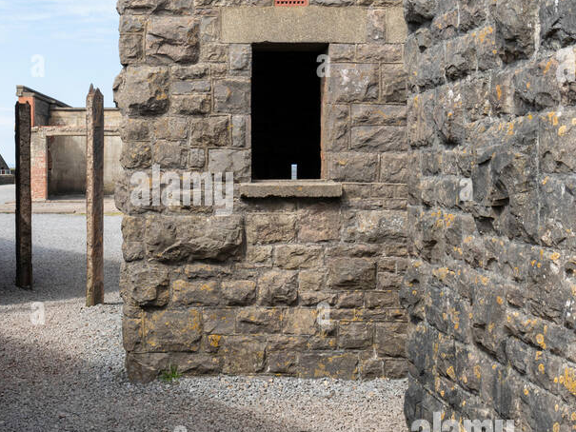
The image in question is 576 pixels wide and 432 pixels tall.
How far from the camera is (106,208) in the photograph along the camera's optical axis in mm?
23214

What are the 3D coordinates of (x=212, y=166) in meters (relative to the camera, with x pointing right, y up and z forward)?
(-0.62, 0.40, 6.23)

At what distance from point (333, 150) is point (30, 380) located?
10.5 feet

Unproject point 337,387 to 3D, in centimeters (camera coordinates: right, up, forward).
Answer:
(38, -137, 625)

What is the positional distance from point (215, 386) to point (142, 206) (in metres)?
1.55

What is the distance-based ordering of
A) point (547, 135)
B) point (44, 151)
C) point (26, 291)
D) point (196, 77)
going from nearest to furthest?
point (547, 135), point (196, 77), point (26, 291), point (44, 151)

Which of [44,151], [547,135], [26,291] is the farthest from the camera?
[44,151]

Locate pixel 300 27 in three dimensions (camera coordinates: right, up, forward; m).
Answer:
(0.08, 1.52, 6.35)

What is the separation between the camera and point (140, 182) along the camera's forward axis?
239 inches

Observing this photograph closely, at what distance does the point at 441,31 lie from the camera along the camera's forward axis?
13.5 feet

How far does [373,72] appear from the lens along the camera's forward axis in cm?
647

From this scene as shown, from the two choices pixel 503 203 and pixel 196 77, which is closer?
pixel 503 203

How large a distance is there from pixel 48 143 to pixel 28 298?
1502 cm

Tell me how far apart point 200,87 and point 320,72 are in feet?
3.42

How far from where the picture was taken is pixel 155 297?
242 inches

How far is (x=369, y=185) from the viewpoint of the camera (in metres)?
6.49

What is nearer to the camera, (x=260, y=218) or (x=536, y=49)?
(x=536, y=49)

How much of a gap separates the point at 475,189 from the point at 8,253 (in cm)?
1079

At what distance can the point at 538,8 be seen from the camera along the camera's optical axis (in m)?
3.18

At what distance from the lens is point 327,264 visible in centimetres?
643

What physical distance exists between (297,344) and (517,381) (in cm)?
322

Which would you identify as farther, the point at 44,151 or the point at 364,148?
the point at 44,151

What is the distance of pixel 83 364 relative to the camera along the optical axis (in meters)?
6.76
